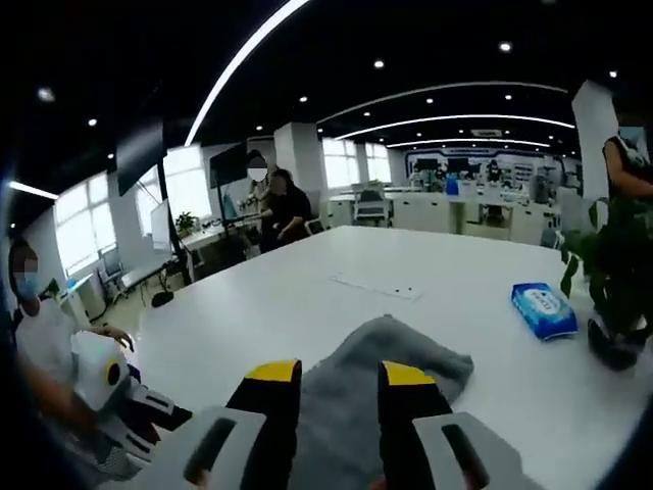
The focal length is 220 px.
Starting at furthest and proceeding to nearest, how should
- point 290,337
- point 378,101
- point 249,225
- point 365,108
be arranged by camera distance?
point 365,108, point 378,101, point 249,225, point 290,337

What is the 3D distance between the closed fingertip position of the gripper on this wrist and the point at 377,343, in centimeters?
17.8

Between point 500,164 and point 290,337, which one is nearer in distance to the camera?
point 290,337

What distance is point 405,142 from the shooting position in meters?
5.325

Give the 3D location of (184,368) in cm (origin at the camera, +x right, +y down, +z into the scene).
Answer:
(-28.8, 20.2, 29.4)

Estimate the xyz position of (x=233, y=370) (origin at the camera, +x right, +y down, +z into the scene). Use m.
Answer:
(-0.175, 0.184, 0.301)

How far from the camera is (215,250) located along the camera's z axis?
2054mm

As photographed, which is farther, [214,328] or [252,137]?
[252,137]

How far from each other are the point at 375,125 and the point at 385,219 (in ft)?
10.828

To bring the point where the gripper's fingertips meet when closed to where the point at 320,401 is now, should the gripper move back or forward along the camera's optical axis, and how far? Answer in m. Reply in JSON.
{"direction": "forward", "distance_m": 0.100}

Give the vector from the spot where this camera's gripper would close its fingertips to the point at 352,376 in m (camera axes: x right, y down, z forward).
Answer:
(0.010, 0.096, 0.128)

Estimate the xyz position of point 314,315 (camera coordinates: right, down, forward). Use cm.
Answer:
(-4.6, 11.6, 44.3)

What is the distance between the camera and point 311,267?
2.339 feet

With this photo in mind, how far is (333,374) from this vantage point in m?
0.257

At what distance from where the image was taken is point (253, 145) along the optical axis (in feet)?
12.825

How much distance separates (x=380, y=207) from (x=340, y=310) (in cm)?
242.9

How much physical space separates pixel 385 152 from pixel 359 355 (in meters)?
6.507

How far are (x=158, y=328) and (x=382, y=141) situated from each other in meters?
6.506

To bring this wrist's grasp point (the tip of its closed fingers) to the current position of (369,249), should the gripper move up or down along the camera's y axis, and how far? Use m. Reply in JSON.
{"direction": "up", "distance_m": 0.100}

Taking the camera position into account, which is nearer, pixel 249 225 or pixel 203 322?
pixel 203 322

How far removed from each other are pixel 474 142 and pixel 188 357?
22.560 feet

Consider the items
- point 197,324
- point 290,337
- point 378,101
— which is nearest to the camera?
point 290,337

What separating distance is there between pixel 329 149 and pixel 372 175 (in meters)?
1.424

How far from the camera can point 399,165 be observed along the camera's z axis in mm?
5797

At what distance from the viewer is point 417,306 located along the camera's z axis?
1.386 feet

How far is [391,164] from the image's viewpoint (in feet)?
18.368

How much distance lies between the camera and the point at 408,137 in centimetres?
524.3
